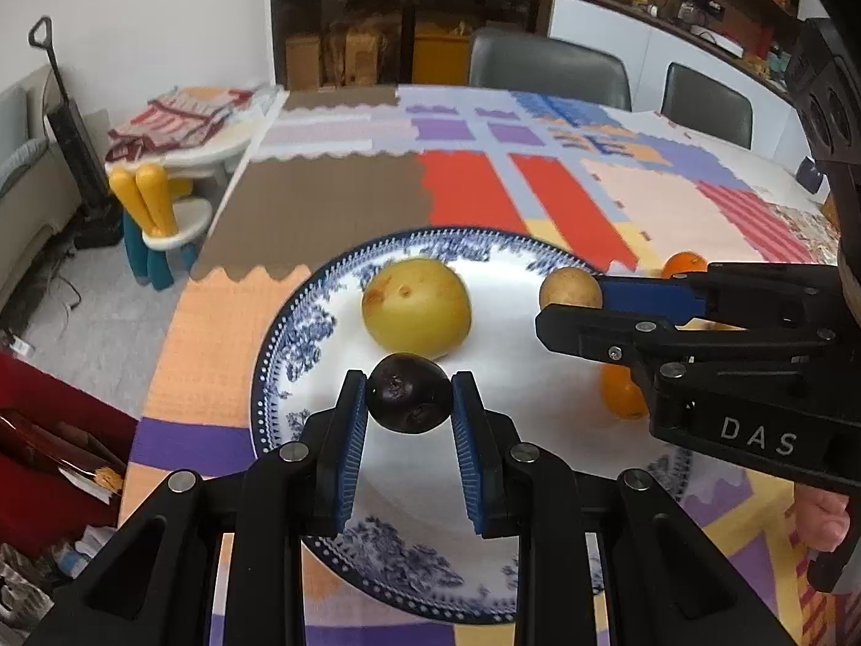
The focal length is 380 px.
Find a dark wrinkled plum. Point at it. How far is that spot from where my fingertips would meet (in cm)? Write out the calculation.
Where the fingertips would meet: at (408, 384), depth ≈ 13.1 cm
Dark wrinkled plum: at (408, 392), depth ≈ 10.7 cm
Ahead = object depth - fingertip depth = 10.7 - 13.1 = -2.4 cm
Right of the fingertips ≈ 0.0 cm
Down from the fingertips ≈ -0.4 cm
Distance = √(ahead² + right² + down²) = √((-2.4)² + 0.0² + (-0.4)²) = 2.4 cm
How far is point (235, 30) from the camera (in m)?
1.094
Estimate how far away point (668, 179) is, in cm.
38.2
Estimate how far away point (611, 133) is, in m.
0.473
